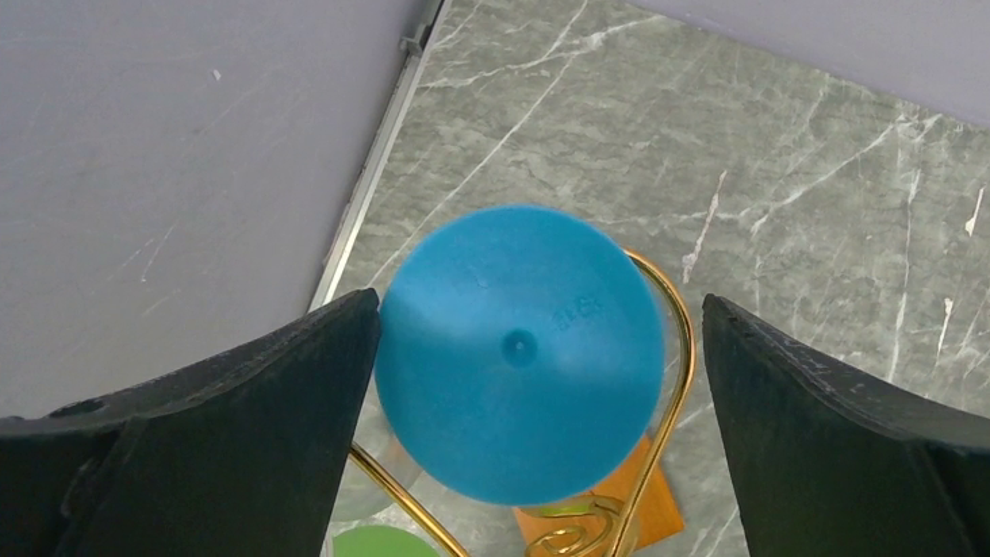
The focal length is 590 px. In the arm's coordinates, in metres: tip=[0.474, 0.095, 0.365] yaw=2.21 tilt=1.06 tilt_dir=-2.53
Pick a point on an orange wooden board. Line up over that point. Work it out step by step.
Orange wooden board: at (662, 522)
Spot straight below the gripper: (538, 304)
Offset right in the picture ≈ 0.100 m
Offset up in the picture ≈ -0.153 m
Picture right, in the arm's axes = (cos(yaw), sin(yaw)) = (cos(2.21), sin(2.21)) = (-0.597, 0.803)
Picture up, in the arm's axes = (-sin(yaw), cos(yaw)) = (-0.803, -0.597)
Move = offset right · picture right + offset up · picture up = 0.100 · (-0.597, 0.803) + (-0.153) · (-0.803, -0.597) = (0.063, 0.172) m
New position = tip + move = (0.474, 0.095) + (0.063, 0.172) = (0.537, 0.267) m
Distance to move = √(0.063² + 0.172²) = 0.183 m
Lined up before the move (within 0.02 m)? 0.183 ≥ 0.02, so no
